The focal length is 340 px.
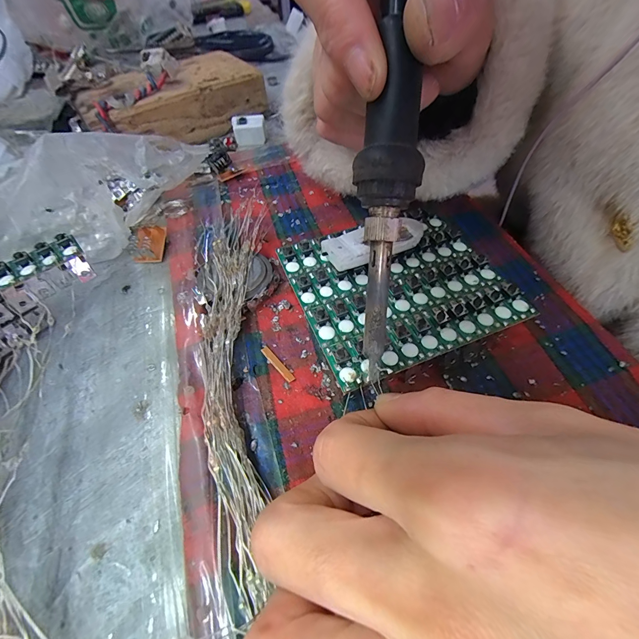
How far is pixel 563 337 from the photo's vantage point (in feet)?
0.510

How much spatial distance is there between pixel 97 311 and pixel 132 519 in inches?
4.37

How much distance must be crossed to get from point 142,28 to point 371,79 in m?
0.532

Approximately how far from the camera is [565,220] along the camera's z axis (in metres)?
0.170

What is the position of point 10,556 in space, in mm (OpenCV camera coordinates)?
(-107, 82, 117)

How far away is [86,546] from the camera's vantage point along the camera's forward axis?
0.387 feet

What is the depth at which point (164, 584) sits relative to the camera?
0.111 metres

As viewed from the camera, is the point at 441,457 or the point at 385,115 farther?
the point at 385,115

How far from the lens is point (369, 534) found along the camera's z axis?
72mm

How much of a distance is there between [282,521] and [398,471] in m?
0.034

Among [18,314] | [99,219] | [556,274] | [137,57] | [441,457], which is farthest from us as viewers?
[137,57]

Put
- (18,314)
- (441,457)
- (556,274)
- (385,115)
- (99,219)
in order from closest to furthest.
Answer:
(441,457), (385,115), (18,314), (556,274), (99,219)

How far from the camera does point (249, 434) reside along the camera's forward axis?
136mm

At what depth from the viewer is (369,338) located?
5.00 inches

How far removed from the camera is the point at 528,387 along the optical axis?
143 millimetres

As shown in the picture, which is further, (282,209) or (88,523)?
(282,209)

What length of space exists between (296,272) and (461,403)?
102 mm

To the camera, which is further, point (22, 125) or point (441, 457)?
point (22, 125)

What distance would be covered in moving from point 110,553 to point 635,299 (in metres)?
0.233

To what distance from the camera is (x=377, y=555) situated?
6.6 cm

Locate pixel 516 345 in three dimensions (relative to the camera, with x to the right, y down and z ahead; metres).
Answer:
(0.091, 0.012, 0.155)

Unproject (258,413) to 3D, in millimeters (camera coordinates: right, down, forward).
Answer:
(-26, 40, 141)

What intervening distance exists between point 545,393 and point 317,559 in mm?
121
